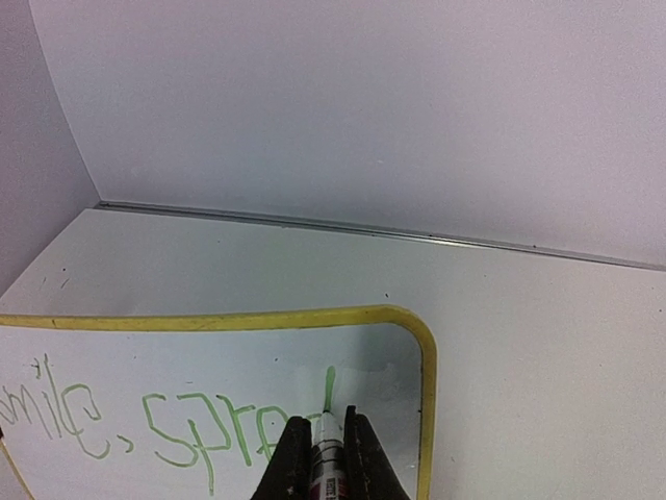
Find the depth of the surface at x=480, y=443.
25.7 cm

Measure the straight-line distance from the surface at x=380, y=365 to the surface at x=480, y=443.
20.5 cm

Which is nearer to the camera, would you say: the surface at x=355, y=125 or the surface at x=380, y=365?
the surface at x=380, y=365

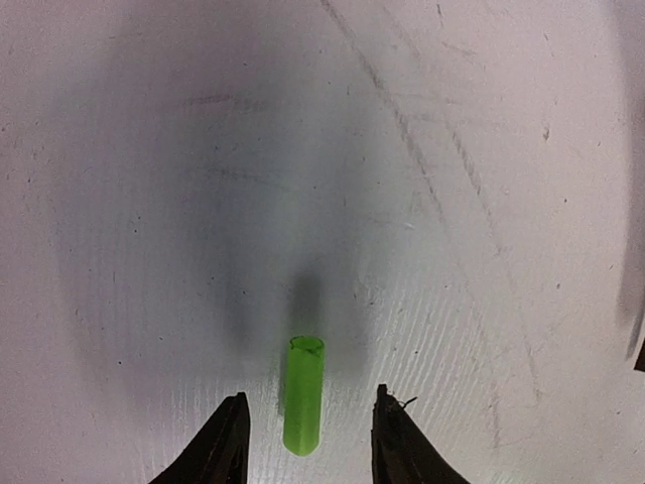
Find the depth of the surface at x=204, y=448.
6.6 cm

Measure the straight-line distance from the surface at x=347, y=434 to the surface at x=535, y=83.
15.3 cm

